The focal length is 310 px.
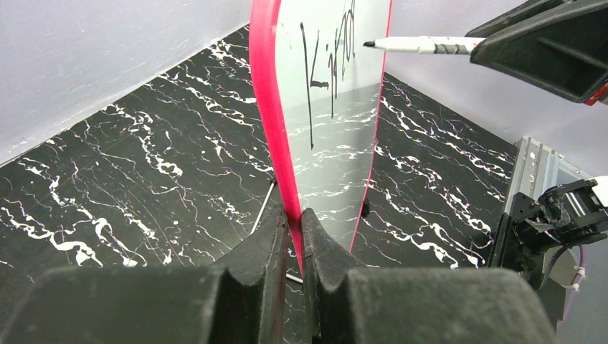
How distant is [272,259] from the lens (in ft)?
0.272

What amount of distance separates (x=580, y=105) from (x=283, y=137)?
802mm

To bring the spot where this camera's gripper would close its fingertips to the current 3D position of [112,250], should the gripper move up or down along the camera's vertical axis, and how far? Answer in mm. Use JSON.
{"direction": "down", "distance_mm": 85}

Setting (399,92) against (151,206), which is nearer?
(151,206)

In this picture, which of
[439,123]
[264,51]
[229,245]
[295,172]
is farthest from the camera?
[439,123]

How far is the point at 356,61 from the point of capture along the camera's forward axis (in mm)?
179

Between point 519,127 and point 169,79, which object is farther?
point 519,127

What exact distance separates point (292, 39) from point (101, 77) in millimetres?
557

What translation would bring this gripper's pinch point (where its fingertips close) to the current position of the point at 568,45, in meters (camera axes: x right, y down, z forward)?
(0.165, -0.096, 0.035)

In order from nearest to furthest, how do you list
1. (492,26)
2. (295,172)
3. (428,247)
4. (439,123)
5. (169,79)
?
1. (295,172)
2. (492,26)
3. (428,247)
4. (169,79)
5. (439,123)

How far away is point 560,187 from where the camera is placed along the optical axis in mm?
470

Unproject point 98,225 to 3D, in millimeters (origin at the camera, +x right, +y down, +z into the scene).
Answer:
(-282, 71, 433)

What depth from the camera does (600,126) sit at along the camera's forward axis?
63.5 centimetres

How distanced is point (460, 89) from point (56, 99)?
0.815 meters

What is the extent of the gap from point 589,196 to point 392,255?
292 millimetres

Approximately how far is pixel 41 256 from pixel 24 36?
29.1 cm

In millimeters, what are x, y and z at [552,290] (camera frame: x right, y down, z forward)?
(429, 195, 516)

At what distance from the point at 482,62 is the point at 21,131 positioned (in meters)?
0.594

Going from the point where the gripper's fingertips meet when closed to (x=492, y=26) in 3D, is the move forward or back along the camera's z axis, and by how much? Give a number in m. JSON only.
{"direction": "forward", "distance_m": 0.041}

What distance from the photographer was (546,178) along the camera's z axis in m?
0.663

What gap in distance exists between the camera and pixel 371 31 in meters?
0.192

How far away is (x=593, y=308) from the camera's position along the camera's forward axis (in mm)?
515

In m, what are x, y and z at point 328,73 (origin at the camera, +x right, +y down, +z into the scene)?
(0.013, -0.045, 0.138)

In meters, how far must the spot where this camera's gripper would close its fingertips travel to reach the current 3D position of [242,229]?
0.339

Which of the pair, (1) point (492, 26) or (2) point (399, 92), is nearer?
(1) point (492, 26)

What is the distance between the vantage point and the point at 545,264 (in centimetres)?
53.4

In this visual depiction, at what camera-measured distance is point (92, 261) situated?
405 millimetres
